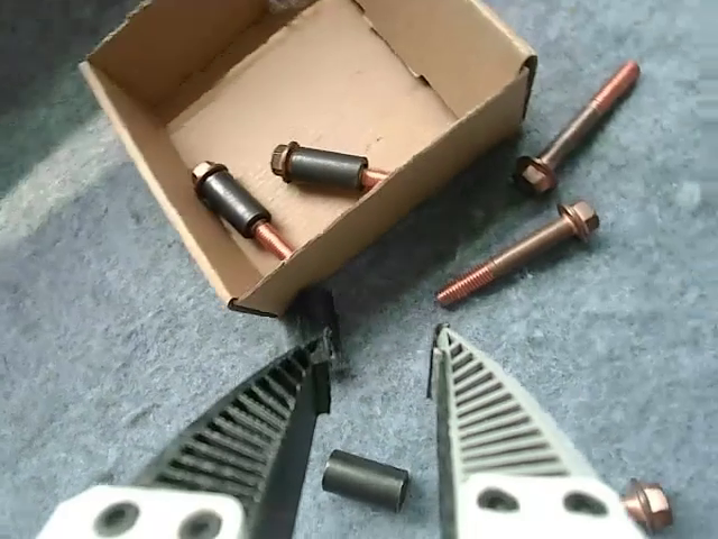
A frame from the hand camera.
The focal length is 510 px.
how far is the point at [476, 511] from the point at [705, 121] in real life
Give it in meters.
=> They're about 0.216 m apart.
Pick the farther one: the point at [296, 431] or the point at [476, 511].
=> The point at [296, 431] is the more distant one.
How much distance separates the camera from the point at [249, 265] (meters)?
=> Its depth is about 0.247 m.
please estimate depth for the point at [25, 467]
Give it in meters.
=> It's roughly 0.268 m from the lens.
